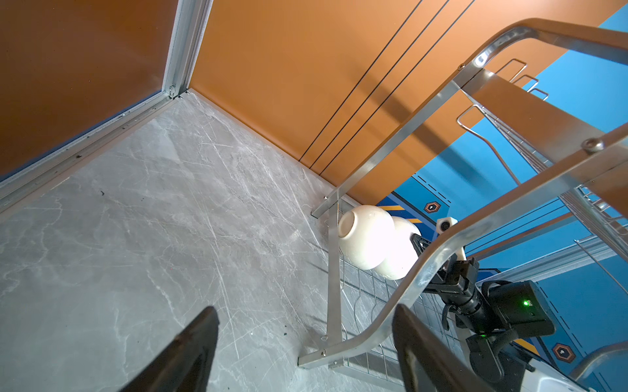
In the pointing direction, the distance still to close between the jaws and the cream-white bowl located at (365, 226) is 0.249 m.
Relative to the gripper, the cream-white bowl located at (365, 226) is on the right.
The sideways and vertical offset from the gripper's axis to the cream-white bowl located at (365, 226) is 0.099 m to the right and 0.130 m down.
